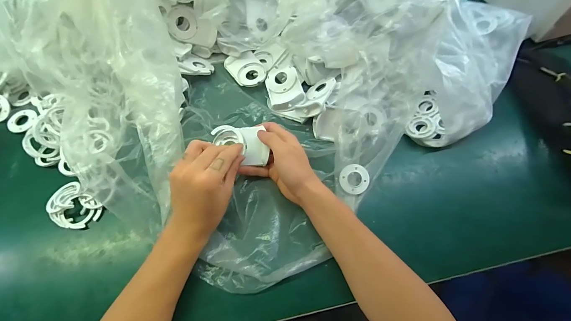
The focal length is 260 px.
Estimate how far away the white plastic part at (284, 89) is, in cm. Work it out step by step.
Endpoints: (285, 67), (285, 111)
Real size ~ 7.6 cm
Size in pixels = 111 - 67 = 44 px
Depth = focal length * real size / size in pixels = 260 * 7.6 / 44 = 44.9 cm
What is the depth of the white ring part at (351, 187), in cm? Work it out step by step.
Endpoints: (354, 163), (354, 194)
Real size ~ 4.6 cm
Size in pixels = 194 - 163 = 31 px
Depth = focal length * real size / size in pixels = 260 * 4.6 / 31 = 38.6 cm
